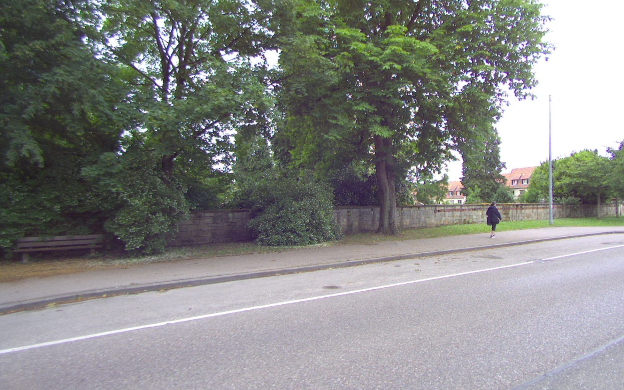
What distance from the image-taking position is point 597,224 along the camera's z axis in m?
20.3

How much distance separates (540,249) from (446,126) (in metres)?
9.42

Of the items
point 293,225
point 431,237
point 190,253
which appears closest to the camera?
point 190,253

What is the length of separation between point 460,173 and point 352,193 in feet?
160

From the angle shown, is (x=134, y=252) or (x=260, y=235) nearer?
(x=134, y=252)

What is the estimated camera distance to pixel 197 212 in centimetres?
1366

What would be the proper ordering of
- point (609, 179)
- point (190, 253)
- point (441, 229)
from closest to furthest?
point (190, 253)
point (441, 229)
point (609, 179)

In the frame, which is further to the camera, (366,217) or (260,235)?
(366,217)

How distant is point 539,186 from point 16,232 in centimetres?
4123

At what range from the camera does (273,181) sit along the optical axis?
14.4 metres

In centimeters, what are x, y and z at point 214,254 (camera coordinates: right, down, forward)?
(-287, 169, 1016)

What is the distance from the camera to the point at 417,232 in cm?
1574

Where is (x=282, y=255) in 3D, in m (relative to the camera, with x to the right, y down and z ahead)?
(-0.87, 1.70, 10.05)

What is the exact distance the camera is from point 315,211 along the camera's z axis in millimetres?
13042

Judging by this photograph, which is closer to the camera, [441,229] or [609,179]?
[441,229]

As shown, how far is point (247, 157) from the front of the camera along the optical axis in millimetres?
56057

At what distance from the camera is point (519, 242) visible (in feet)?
43.7

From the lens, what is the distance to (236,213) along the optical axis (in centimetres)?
1450

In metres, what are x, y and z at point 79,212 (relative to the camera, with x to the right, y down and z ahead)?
(-7.81, 0.57, 11.66)

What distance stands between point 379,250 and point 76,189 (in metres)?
9.48

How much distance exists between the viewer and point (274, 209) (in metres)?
13.4

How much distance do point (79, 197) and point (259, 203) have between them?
232 inches

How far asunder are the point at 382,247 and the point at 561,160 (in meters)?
33.7
